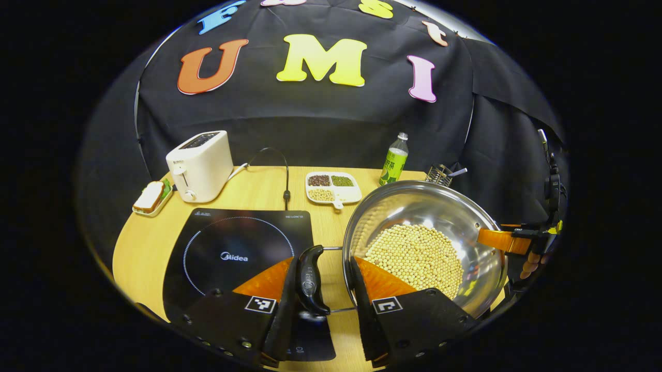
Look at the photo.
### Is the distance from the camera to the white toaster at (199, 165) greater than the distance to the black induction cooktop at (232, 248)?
yes

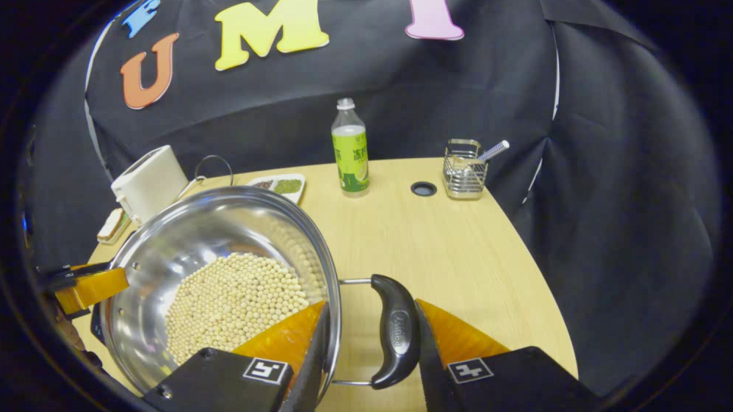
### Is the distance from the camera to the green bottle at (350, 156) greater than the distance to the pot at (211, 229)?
yes

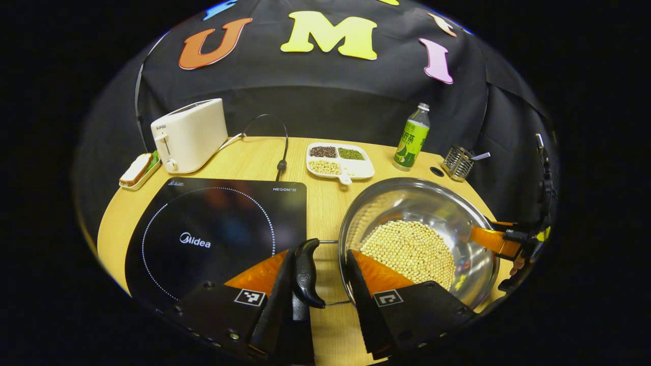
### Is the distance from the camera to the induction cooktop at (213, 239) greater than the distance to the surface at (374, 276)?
yes

